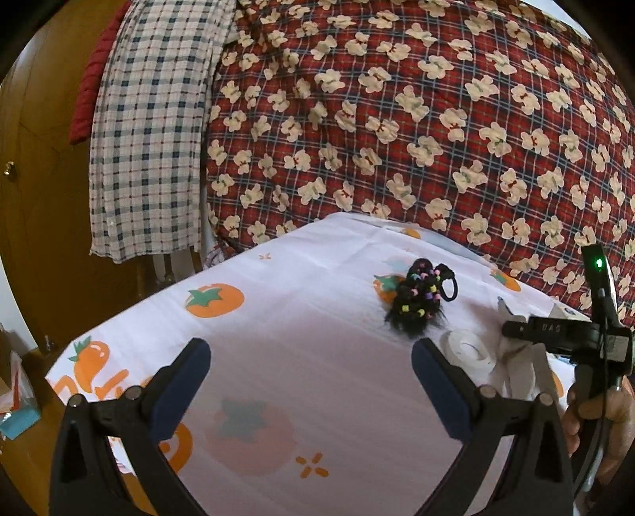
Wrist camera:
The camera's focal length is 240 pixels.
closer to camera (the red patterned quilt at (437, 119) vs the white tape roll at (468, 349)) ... The white tape roll
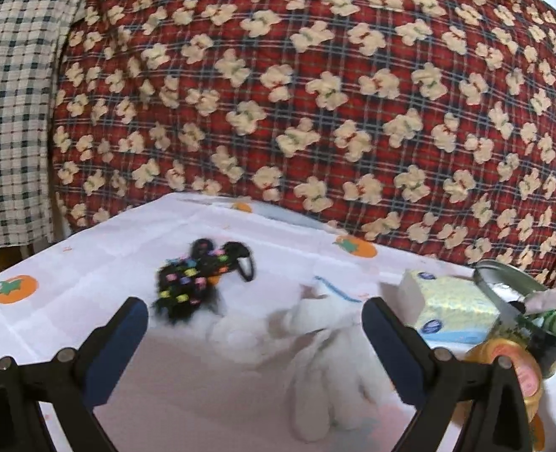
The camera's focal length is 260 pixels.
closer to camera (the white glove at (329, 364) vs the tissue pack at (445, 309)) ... The white glove
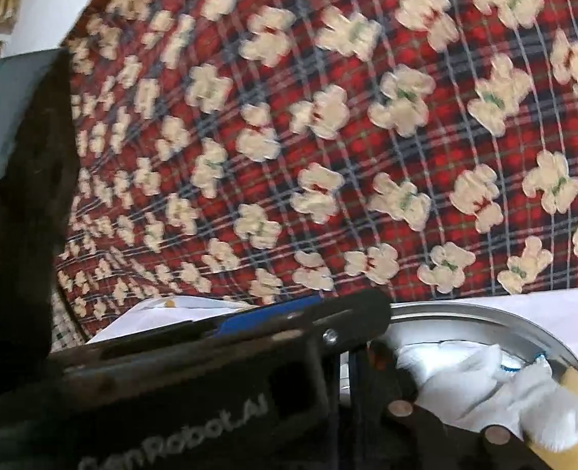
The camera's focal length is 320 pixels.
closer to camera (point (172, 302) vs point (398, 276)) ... Point (398, 276)
